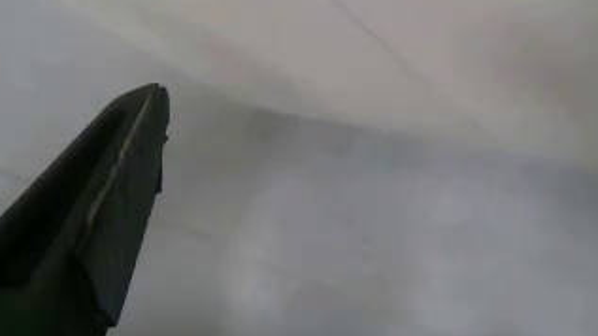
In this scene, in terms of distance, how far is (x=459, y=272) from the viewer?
0.815 m

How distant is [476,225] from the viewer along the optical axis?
81.9cm

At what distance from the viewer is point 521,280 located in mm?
755

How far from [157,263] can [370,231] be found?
31.2cm

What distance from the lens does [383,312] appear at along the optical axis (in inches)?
34.15

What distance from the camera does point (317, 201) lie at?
1.014 metres

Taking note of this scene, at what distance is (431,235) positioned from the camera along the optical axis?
2.818 feet

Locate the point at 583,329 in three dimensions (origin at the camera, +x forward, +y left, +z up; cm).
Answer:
(69.1, -32.7, -18.5)

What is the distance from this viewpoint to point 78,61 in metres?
0.777

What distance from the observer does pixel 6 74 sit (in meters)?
0.727

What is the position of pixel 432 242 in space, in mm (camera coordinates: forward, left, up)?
(854, -188, -103)

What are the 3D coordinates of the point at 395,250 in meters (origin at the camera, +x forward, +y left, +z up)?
(0.889, -0.140, -0.117)

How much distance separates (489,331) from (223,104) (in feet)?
1.592

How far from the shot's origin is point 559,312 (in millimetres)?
714
